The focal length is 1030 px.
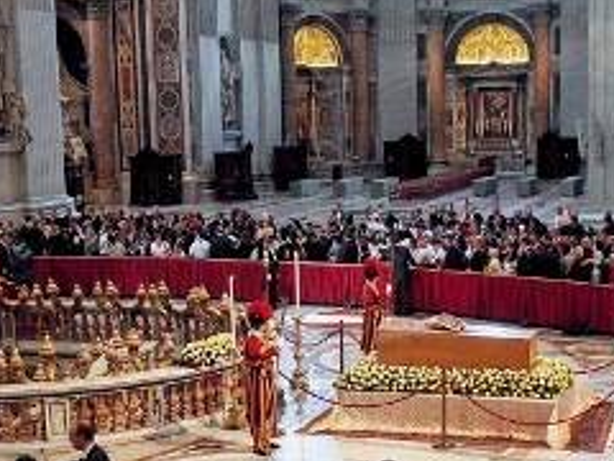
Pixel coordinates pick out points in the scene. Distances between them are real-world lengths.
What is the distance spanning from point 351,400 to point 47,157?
1448cm

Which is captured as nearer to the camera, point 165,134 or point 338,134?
point 165,134

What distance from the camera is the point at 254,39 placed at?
3216 centimetres

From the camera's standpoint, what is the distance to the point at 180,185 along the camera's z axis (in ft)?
94.7

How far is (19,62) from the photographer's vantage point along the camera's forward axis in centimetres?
2260

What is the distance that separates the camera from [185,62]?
2866 cm

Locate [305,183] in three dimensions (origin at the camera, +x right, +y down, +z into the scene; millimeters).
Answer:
(-6, -1482, 32247)

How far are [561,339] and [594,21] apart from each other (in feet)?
32.5

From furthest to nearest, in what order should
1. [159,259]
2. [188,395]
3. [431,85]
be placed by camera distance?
[431,85] → [159,259] → [188,395]

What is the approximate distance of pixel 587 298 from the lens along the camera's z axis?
14352 millimetres

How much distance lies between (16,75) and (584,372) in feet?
49.1

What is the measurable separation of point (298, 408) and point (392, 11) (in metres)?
26.2

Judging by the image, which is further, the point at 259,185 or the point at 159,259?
the point at 259,185

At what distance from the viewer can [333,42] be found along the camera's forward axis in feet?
118

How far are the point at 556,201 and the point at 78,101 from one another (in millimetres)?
14055

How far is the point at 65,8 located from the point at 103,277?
1459cm

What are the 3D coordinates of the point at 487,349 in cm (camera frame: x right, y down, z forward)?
(185, 122, 1046)

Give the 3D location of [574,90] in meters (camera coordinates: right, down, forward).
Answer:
(8.94, -4.66, 33.58)

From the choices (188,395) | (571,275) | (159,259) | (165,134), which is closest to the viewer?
(188,395)

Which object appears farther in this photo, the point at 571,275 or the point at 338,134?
the point at 338,134

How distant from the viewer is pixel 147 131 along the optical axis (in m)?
29.2

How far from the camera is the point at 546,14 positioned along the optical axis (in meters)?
34.4

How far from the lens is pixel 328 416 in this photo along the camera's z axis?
36.1ft
